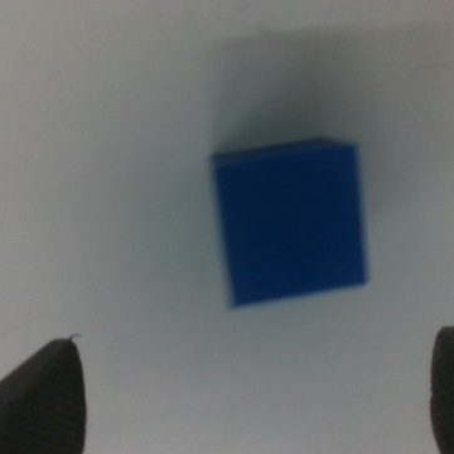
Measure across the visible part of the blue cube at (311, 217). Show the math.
Actual size ~ 4.8 cm
Opposite edges: (223, 230), (360, 210)
Size in the image = sqrt((360 - 223)**2 + (230 - 210)**2) = 138 px
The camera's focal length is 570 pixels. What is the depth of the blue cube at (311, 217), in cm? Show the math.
Distance = focal length * actual size / size in the image = 570 * 4.8 / 138 = 19.8 cm
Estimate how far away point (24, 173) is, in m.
0.234
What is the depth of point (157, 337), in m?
0.255
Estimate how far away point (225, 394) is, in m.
0.264
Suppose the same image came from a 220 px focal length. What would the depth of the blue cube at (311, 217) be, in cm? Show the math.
Distance = focal length * actual size / size in the image = 220 * 4.8 / 138 = 7.7 cm
